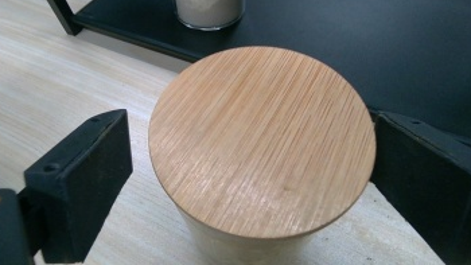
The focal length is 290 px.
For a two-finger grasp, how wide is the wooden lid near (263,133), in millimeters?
66 mm.
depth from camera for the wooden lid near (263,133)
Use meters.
0.088 m.
